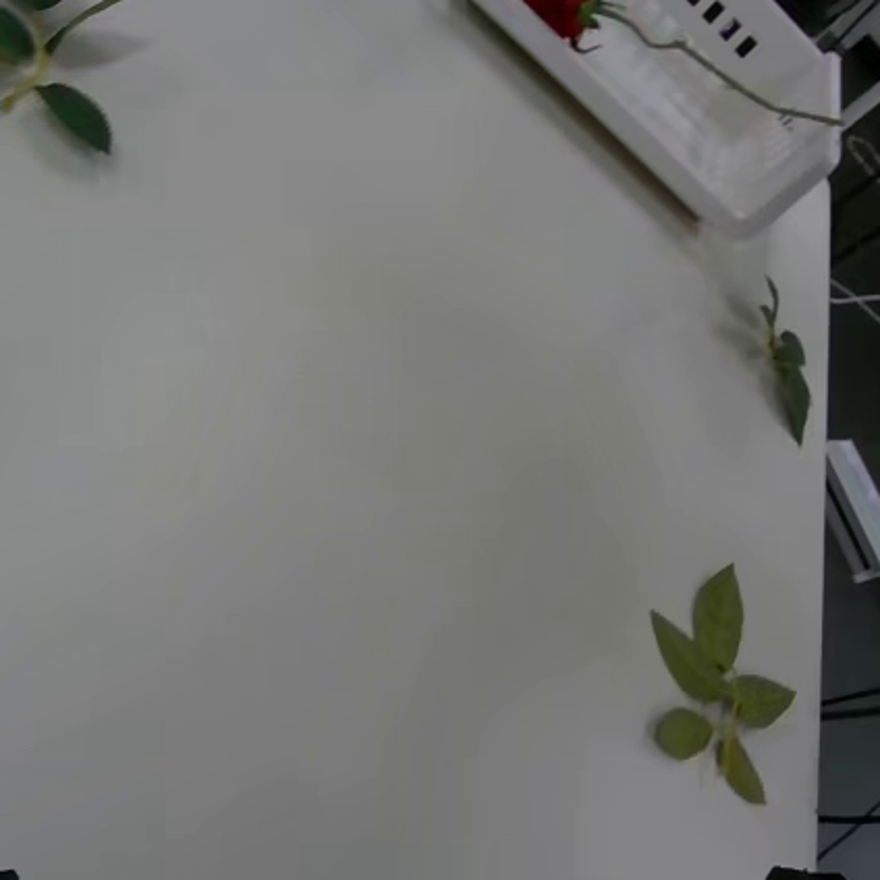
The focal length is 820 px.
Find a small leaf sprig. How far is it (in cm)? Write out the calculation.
Pixel: (704, 665)
Edge pixels: (684, 633), (765, 801)
Span in the image = sqrt((765 - 684)^2 + (801 - 633)^2) = 187 px
True span ≈ 10.6 cm
Depth = focal length * true span / span in the image = 820 * 10.6 / 187 = 46.5 cm
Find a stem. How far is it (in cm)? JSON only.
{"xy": [683, 46], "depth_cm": 85.0}
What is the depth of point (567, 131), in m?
0.698
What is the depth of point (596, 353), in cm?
57.6
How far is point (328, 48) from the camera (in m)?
0.557
